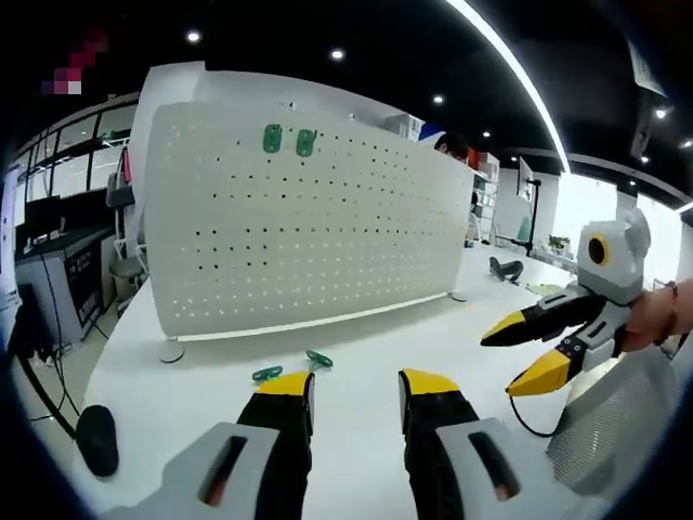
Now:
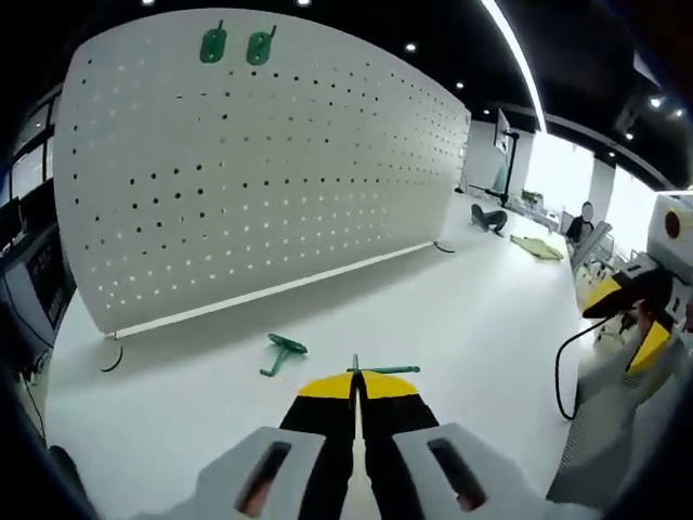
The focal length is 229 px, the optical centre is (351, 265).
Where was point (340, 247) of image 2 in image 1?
[364, 295]
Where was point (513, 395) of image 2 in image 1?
[492, 412]
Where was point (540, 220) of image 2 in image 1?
[567, 265]
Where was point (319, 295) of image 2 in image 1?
[346, 330]
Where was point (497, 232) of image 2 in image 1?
[513, 281]
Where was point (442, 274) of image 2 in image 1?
[449, 320]
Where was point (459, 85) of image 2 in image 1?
[486, 134]
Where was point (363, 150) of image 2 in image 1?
[383, 220]
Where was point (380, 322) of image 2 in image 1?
[390, 352]
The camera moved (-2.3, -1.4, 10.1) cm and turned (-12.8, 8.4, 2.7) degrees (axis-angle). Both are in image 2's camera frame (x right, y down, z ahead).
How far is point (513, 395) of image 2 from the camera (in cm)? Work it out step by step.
In image 1: (492, 412)
Lens distortion: too large to triangulate
Estimated depth: about 18.1 cm
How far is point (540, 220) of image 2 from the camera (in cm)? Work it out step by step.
In image 1: (567, 265)
Lens distortion: too large to triangulate
Estimated depth: about 237.9 cm
